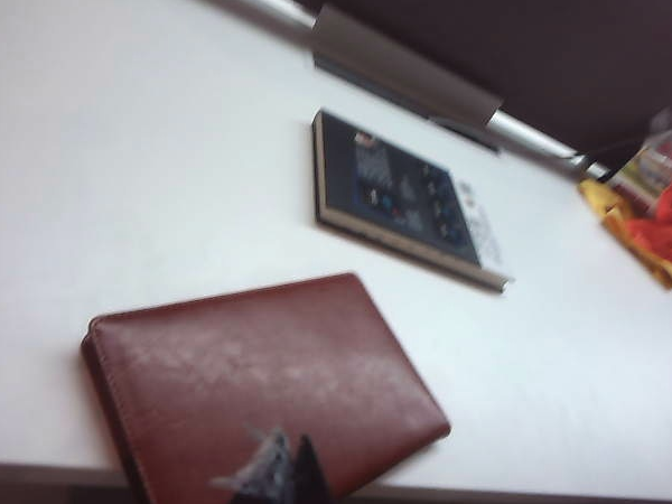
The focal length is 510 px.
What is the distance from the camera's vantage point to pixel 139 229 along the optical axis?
0.37 metres

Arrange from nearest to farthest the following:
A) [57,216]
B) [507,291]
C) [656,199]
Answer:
[57,216], [507,291], [656,199]

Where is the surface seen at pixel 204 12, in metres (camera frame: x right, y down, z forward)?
(-0.164, -0.298, 0.637)

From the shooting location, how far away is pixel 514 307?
579mm

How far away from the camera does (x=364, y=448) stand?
12.77 inches

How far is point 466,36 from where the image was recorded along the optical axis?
818 mm

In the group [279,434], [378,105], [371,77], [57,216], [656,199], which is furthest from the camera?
[656,199]

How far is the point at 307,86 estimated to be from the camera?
2.157 feet

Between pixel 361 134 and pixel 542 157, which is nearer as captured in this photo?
pixel 361 134

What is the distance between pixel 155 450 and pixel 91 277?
4.94 inches

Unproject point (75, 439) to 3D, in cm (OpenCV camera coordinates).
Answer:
(-13.3, 9.6, 26.3)

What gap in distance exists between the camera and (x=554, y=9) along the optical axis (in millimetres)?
794

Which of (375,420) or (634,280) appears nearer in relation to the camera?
(375,420)

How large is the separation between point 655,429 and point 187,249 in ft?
1.78

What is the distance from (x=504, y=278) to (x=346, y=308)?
0.25 metres

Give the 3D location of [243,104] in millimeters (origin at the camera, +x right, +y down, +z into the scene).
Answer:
(-100, -160, 552)

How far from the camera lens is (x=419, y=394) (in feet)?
1.25

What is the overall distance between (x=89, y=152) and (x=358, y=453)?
29.6 cm

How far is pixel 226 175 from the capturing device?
0.46 m

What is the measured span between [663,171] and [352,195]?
74.8 centimetres

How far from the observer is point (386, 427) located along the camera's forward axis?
0.34m

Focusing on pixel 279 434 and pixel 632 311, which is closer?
pixel 279 434

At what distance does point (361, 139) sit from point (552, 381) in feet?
1.10
